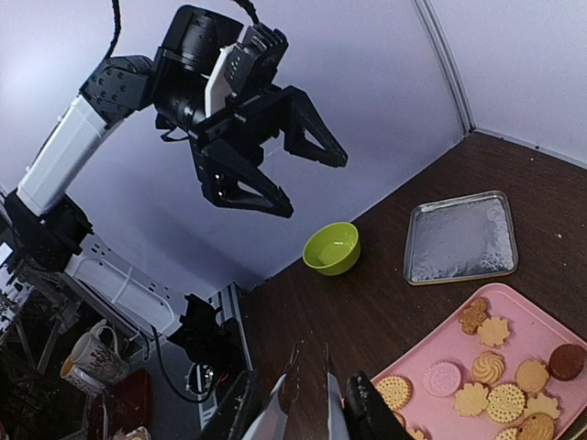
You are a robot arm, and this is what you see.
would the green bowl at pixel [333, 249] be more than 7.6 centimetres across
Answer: yes
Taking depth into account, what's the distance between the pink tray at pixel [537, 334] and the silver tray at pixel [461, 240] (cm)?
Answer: The distance is about 20.9 centimetres.
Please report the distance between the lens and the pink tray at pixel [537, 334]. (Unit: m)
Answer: Looks like 0.287 metres.
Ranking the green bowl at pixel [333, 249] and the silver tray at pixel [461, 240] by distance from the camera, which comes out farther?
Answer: I'd go with the green bowl.
